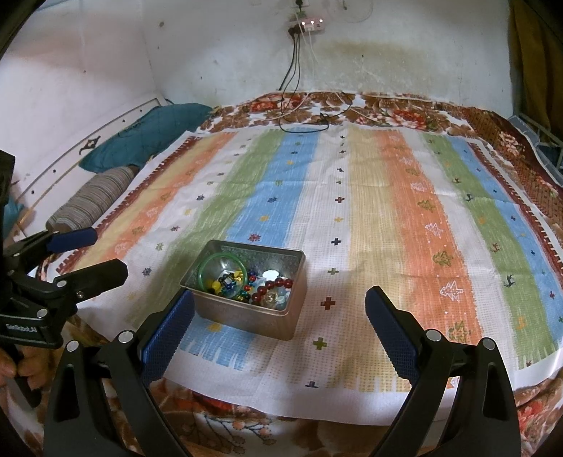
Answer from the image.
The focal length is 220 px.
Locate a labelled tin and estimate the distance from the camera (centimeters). not visible
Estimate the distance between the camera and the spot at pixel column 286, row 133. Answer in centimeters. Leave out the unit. 76.1
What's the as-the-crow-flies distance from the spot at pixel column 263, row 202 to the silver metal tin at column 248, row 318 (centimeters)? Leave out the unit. 28.5
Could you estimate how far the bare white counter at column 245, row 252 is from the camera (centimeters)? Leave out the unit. not in view
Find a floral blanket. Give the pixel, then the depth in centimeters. column 320, row 103, 91.4 cm
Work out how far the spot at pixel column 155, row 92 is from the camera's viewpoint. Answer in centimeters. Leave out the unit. 104.9
